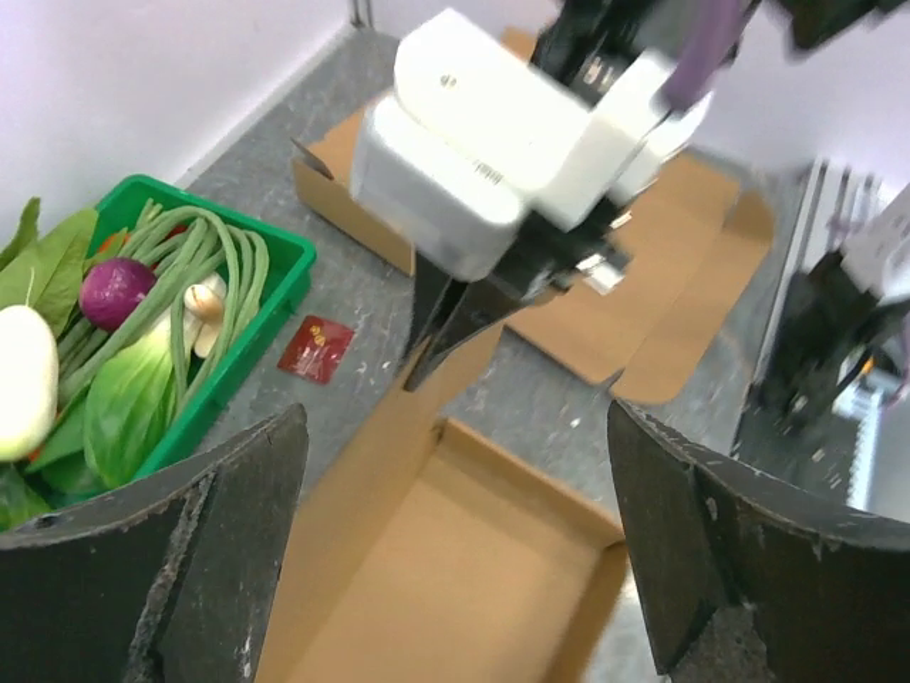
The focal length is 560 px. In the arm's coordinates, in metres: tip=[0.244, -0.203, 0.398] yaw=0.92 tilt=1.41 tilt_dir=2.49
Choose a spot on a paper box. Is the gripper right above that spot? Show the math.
Paper box: at (444, 565)
Spot straight below the gripper: (459, 595)
Gap right in the image: about -0.013 m
Gap up in the image: about 0.024 m
Image right, in the arm's axes = (cos(yaw), sin(yaw)) = (cos(0.92), sin(0.92)) = (0.606, 0.796)
Image up, in the arm's axes = (-sin(yaw), cos(yaw)) = (-0.796, 0.606)
Move = gap right * image right + gap up * image up = -0.013 * (0.606, 0.796) + 0.024 * (-0.796, 0.606) = (-0.027, 0.004) m
Goal = tip + move = (0.244, -0.203) + (-0.027, 0.004) = (0.217, -0.199) m
Length of the move = sqrt((-0.027)^2 + 0.004^2) = 0.027 m
Lined up (within 0.02 m)? 0.027 >= 0.02, so no
